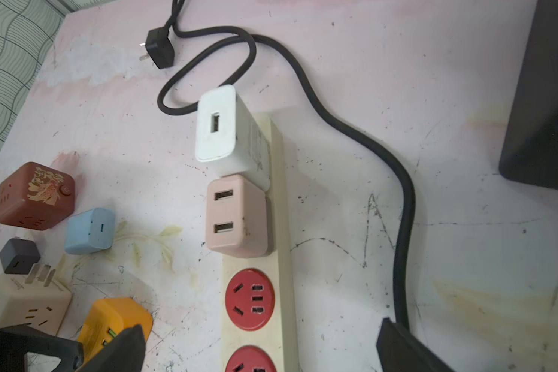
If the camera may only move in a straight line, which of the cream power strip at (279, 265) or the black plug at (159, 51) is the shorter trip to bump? The cream power strip.
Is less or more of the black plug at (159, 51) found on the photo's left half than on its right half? More.
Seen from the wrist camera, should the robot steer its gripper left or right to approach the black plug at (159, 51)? Left.
